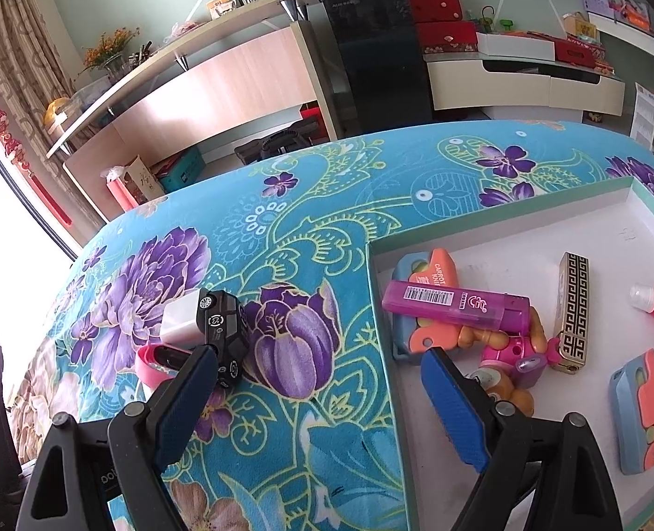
**Could you check which is nearer to the camera, the spot at pixel (219, 439) or the spot at pixel (274, 218)?**
The spot at pixel (219, 439)

**the depth at the spot at pixel (515, 381)?**
~10.4 centimeters

**camera to the spot at pixel (263, 292) distance pls**
~22.5 centimeters

**Distance of the spot at pixel (454, 359) from the lens?**
~14.5 centimeters

**please estimate depth for the spot at pixel (535, 190)**
~20.5 centimeters

